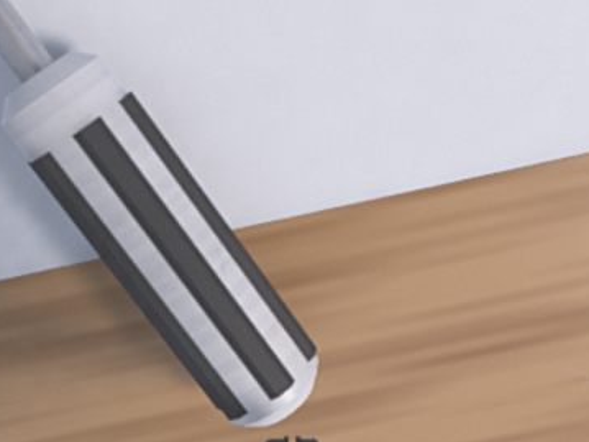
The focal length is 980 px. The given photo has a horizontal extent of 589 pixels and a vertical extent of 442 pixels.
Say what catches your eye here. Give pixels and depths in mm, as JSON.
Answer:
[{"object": "screwdriver", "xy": [138, 206], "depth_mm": 146}]

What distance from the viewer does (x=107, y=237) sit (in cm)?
14.9

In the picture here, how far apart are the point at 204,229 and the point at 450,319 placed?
0.160 ft

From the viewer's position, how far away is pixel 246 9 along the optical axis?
0.158m

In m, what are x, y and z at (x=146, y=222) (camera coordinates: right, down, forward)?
(-0.022, 0.000, 0.147)

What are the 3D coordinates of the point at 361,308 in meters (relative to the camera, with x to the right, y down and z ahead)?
(0.012, 0.015, 0.172)

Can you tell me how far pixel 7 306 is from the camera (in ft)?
0.562

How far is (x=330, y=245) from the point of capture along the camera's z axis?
16.9cm

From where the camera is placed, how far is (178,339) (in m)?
0.153

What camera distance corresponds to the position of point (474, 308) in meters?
0.172

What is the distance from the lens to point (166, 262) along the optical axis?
0.149m

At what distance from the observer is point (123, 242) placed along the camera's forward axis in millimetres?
149
